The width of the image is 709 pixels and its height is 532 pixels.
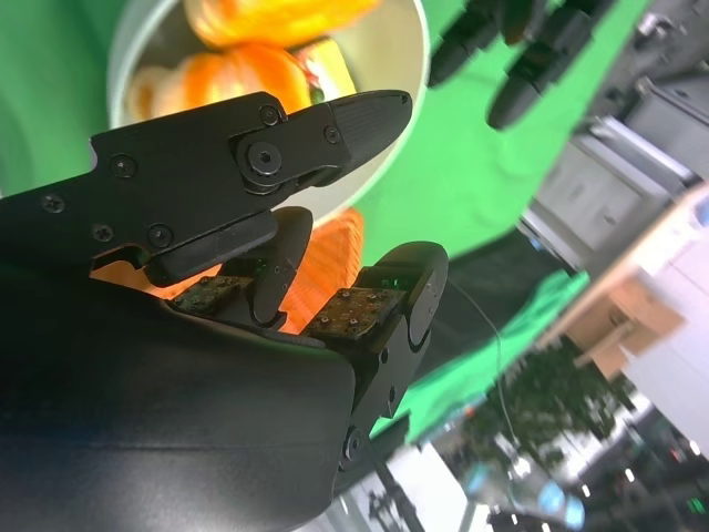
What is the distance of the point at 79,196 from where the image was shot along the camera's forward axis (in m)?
0.06

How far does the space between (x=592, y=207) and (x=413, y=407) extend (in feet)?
5.05

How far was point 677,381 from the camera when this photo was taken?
232.3cm

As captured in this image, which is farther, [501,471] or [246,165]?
[501,471]

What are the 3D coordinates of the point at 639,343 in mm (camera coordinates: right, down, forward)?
(1460, 407, 2217)

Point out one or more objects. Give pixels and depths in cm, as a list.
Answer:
- roll [238, 78]: 22.1 cm
- bowl [404, 57]: 29.2 cm

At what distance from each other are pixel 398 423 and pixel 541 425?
3.91m

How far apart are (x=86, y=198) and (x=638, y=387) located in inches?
120.74

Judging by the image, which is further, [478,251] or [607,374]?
[607,374]

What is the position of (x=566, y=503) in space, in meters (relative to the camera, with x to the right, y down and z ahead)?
(0.553, 0.636, 1.134)

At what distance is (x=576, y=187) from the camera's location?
212.8 cm

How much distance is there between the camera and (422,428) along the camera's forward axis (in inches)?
63.76

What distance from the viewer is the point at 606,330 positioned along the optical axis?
221.5 cm

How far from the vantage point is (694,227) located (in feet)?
6.42

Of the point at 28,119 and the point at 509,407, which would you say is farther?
the point at 509,407

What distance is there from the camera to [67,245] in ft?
0.21

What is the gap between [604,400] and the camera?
443.2 centimetres

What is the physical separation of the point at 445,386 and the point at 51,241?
1.20m
